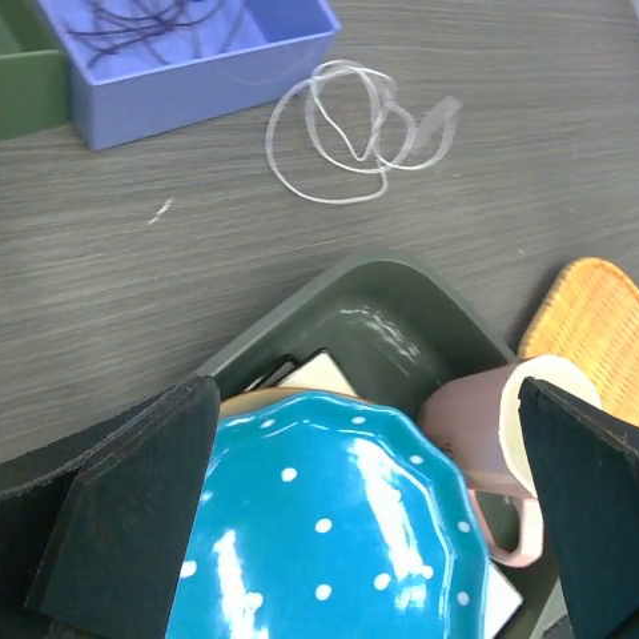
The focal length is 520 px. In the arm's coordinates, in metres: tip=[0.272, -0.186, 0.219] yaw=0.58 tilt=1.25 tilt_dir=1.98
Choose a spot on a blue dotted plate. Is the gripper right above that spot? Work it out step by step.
Blue dotted plate: at (334, 531)
Going straight down, the gripper lands at: (251, 434)
Gap right in the image ≈ 0.050 m
Gap up in the image ≈ -0.047 m
Image right, in the arm's axes = (cos(yaw), sin(yaw)) = (cos(0.58), sin(0.58)) = (0.836, 0.548)
Image up, in the arm's axes = (-sin(yaw), cos(yaw)) = (-0.548, 0.836)
Move = gap right × image right + gap up × image up = 0.050 × (0.836, 0.548) + (-0.047) × (-0.548, 0.836) = (0.068, -0.012) m
Target = tip + move = (0.272, -0.186) + (0.068, -0.012) = (0.340, -0.198) m
Length of the move = √(0.068² + (-0.012)²) = 0.069 m
Lined up (within 0.02 m)? 0.069 ≥ 0.02, so no
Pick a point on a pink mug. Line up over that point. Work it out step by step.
Pink mug: at (471, 418)
Going straight down, the gripper lands at: (251, 434)
Gap right in the image ≈ 0.126 m
Gap up in the image ≈ 0.013 m
Image right, in the arm's axes = (cos(yaw), sin(yaw)) = (cos(0.58), sin(0.58)) = (0.836, 0.548)
Image up, in the arm's axes = (-sin(yaw), cos(yaw)) = (-0.548, 0.836)
Move = gap right × image right + gap up × image up = 0.126 × (0.836, 0.548) + 0.013 × (-0.548, 0.836) = (0.098, 0.080) m
Target = tip + move = (0.272, -0.186) + (0.098, 0.080) = (0.370, -0.106) m
Length of the move = √(0.098² + 0.080²) = 0.127 m
Lined up already (within 0.02 m)? 0.127 ≥ 0.02, so no
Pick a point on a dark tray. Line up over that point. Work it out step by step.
Dark tray: at (397, 326)
Going straight down, the gripper lands at: (251, 434)
Gap right in the image ≈ 0.118 m
Gap up in the image ≈ 0.090 m
Image right, in the arm's axes = (cos(yaw), sin(yaw)) = (cos(0.58), sin(0.58)) = (0.836, 0.548)
Image up, in the arm's axes = (-sin(yaw), cos(yaw)) = (-0.548, 0.836)
Move = gap right × image right + gap up × image up = 0.118 × (0.836, 0.548) + 0.090 × (-0.548, 0.836) = (0.049, 0.140) m
Target = tip + move = (0.272, -0.186) + (0.049, 0.140) = (0.321, -0.046) m
Length of the move = √(0.049² + 0.140²) = 0.148 m
Lined up already (within 0.02 m)? 0.148 ≥ 0.02, so no
